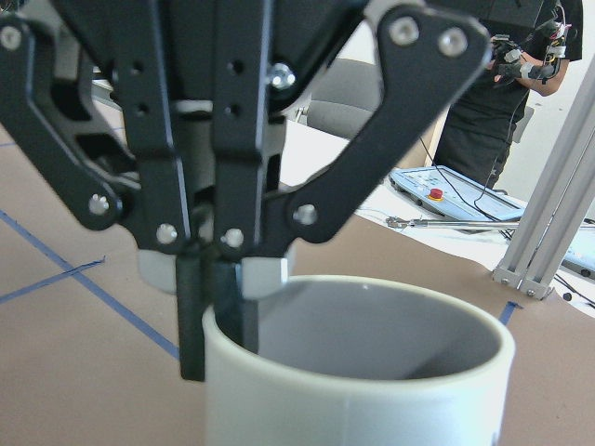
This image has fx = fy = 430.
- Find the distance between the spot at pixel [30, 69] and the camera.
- around 11.1 cm
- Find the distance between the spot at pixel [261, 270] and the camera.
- around 12.3 cm
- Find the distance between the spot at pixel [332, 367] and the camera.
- around 16.1 cm
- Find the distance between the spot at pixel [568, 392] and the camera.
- around 42.3 cm
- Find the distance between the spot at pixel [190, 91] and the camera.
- around 11.4 cm
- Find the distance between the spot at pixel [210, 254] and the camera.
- around 12.7 cm
